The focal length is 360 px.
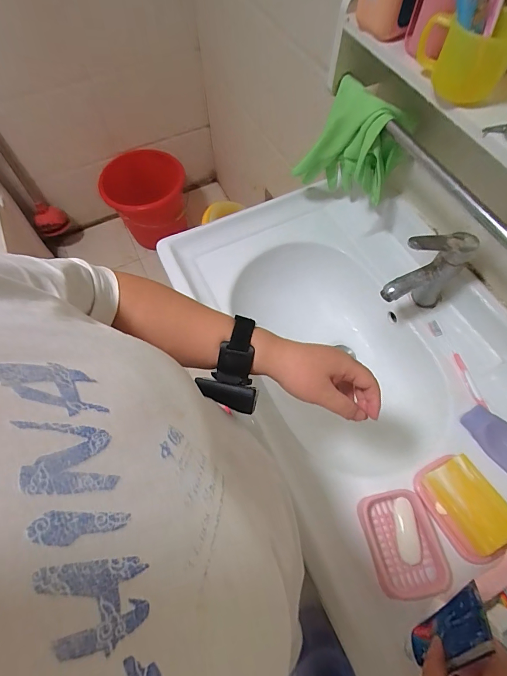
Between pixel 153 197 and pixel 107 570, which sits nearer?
pixel 107 570

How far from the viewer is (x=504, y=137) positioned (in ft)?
1.219

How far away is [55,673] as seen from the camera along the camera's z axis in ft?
0.425

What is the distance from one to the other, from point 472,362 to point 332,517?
35.1cm

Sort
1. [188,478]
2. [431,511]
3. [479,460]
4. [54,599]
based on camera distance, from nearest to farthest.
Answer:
[54,599] → [188,478] → [431,511] → [479,460]

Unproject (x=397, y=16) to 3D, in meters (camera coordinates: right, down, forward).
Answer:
(0.174, -0.389, 0.431)

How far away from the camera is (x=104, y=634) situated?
0.144 metres

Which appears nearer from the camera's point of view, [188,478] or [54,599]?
[54,599]

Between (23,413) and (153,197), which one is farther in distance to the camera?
(153,197)

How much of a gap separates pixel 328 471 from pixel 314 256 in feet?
1.367

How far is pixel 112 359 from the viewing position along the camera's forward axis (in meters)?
0.228

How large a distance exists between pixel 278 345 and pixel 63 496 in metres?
0.242

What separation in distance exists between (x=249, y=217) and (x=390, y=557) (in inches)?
24.53

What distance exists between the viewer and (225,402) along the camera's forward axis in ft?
1.261

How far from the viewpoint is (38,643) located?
0.131 metres

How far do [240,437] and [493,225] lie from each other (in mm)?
394

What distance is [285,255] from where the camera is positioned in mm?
730

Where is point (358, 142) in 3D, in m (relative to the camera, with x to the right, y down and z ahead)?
(0.170, -0.317, 0.576)

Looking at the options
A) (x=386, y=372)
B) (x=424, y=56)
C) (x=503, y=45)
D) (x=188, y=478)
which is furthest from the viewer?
(x=386, y=372)

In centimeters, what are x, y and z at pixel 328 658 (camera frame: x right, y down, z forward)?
(16.2, 69.6, 77.4)

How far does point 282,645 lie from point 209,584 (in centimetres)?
6.4

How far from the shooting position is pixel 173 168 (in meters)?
1.304

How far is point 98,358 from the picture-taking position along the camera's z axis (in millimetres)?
222
